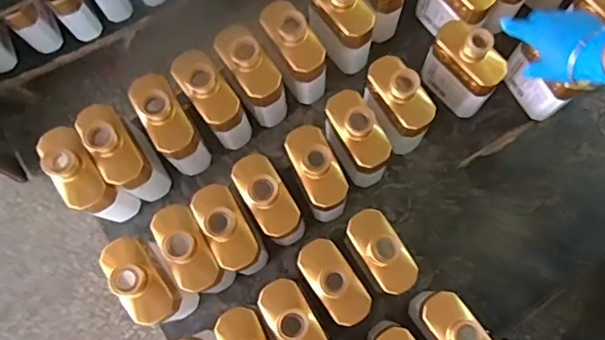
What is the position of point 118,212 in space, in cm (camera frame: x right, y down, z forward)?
(-27.4, 6.5, 80.4)

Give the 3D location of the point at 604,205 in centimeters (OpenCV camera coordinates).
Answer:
(49.7, 5.8, 79.1)

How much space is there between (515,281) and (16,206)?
100.6 cm

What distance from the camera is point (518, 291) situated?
758mm

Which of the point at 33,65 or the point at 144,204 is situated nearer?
the point at 144,204

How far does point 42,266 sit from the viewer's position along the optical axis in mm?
1112

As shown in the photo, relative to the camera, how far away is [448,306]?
62.7 centimetres

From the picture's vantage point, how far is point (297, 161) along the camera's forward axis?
26.47 inches

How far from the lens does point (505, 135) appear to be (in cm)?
80.9

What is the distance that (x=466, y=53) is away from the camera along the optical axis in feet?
2.27

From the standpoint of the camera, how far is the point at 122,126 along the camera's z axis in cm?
70.2

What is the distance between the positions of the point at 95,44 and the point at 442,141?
0.74m

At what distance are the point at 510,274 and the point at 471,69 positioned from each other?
0.33 metres

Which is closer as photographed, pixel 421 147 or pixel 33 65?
pixel 421 147

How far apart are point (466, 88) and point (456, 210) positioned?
198mm

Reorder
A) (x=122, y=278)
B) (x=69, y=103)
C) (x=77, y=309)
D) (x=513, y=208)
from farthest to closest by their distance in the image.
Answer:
(x=69, y=103) > (x=77, y=309) > (x=513, y=208) > (x=122, y=278)

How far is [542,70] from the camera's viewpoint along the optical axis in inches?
22.04

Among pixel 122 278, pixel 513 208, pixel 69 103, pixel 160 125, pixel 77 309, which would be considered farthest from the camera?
pixel 69 103

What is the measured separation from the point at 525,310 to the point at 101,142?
64.8 centimetres

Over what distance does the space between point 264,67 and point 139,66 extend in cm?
59.5

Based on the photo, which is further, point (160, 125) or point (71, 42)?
point (71, 42)

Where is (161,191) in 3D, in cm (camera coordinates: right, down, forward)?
(-21.3, 3.3, 81.2)

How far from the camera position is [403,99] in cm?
68.6
